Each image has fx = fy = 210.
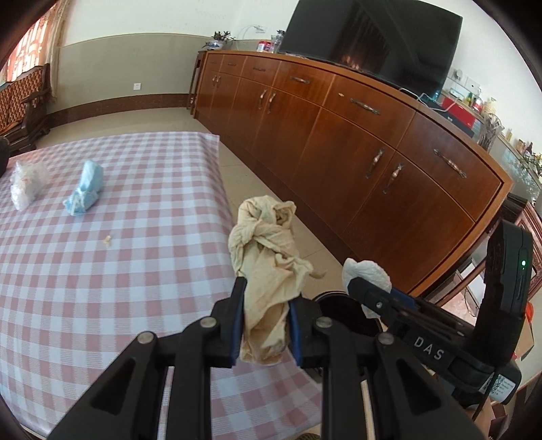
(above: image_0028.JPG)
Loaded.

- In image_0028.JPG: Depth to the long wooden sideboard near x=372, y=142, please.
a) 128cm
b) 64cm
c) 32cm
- b
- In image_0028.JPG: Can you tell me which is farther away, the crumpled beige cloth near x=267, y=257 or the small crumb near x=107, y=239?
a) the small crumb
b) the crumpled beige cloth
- a
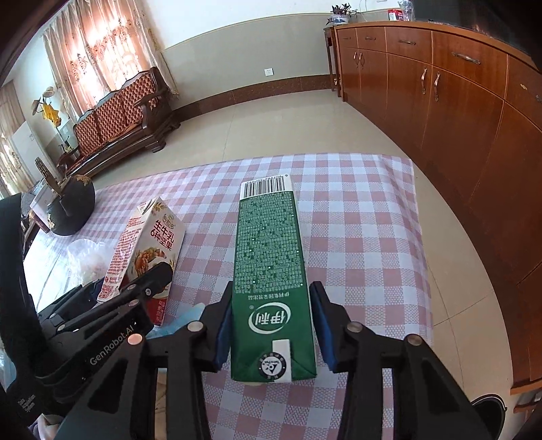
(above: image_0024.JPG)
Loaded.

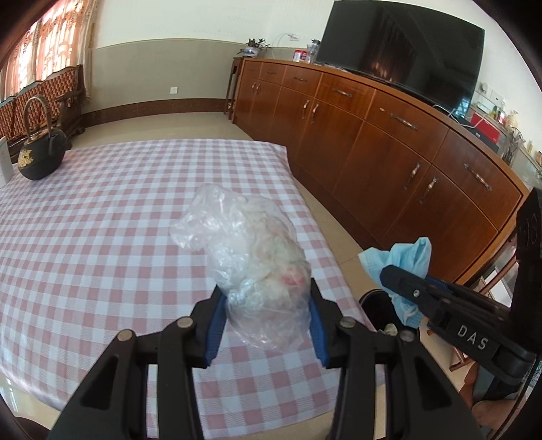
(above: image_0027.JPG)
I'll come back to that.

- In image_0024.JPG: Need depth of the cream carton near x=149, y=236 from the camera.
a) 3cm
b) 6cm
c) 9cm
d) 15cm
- d
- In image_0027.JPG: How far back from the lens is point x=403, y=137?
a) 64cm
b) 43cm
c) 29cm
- a
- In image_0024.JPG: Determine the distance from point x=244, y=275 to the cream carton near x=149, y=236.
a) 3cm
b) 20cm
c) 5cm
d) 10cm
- d
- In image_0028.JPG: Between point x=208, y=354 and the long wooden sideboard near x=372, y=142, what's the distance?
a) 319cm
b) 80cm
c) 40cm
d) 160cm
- b
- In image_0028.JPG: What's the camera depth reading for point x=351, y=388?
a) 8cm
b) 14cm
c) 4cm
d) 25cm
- c
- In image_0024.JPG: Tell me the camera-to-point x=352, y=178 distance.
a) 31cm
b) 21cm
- b
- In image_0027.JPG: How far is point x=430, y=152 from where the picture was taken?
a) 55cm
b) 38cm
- a
